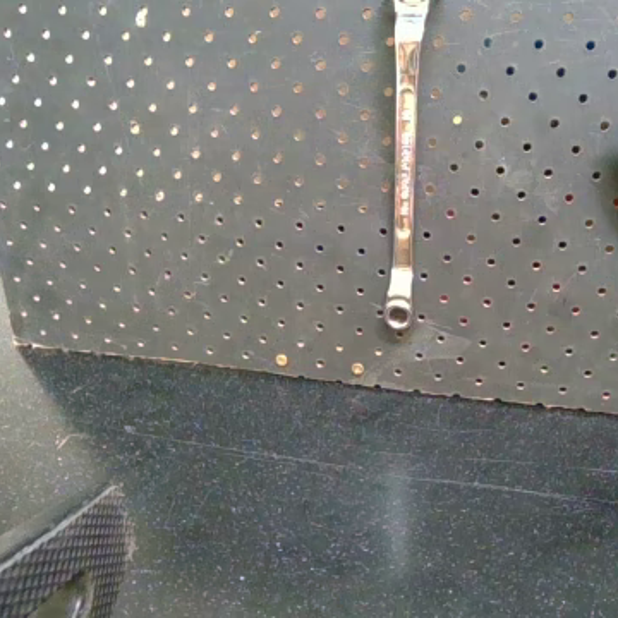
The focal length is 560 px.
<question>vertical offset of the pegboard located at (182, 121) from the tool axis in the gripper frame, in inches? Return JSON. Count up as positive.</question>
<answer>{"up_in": 1.1}</answer>
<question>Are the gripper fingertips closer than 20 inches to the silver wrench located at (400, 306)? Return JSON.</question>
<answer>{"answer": true}</answer>
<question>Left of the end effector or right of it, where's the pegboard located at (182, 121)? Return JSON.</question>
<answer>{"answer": "left"}</answer>
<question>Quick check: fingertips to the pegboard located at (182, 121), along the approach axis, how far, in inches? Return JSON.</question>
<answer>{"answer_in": 10.7}</answer>
